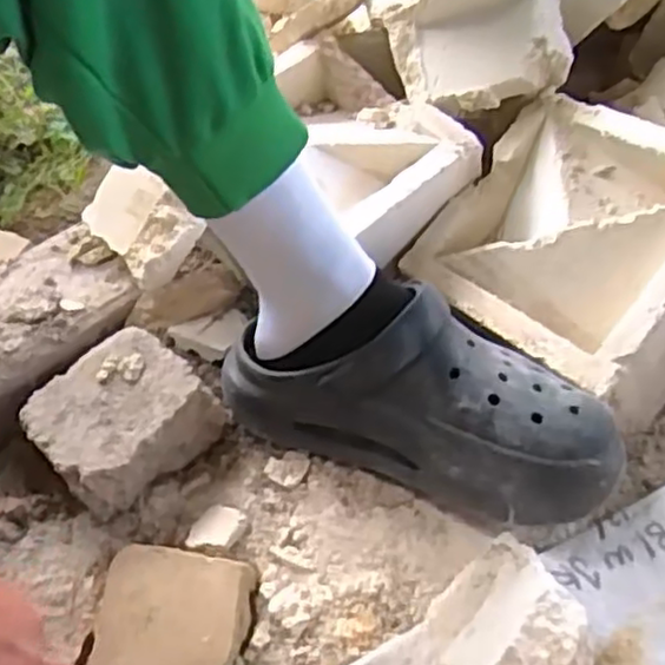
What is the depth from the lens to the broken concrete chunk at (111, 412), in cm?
56.8
